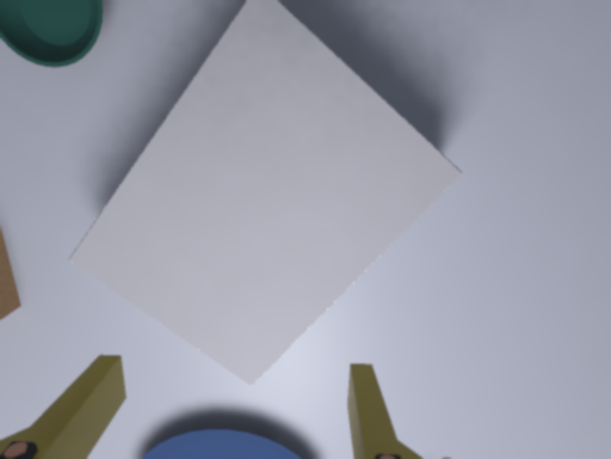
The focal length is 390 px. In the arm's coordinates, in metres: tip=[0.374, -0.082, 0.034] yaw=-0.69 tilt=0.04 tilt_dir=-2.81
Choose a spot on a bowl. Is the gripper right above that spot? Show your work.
Bowl: pixel (50, 29)
Spot straight below the gripper: (274, 251)
Error right in the picture ≈ -0.162 m
Error up in the picture ≈ 0.138 m
Picture right, in the arm's axes = (cos(yaw), sin(yaw)) = (cos(-0.69), sin(-0.69)) = (0.771, -0.637)
Picture up, in the arm's axes = (-sin(yaw), cos(yaw)) = (0.637, 0.771)
Move = error right × picture right + error up × picture up = -0.162 × (0.771, -0.637) + 0.138 × (0.637, 0.771) = (-0.037, 0.210) m
Goal = tip + move = (0.374, -0.082) + (-0.037, 0.210) = (0.337, 0.128) m
Length of the move = √((-0.037)² + 0.210²) = 0.213 m
Lined up (within 0.02 m)? 0.213 ≥ 0.02, so no
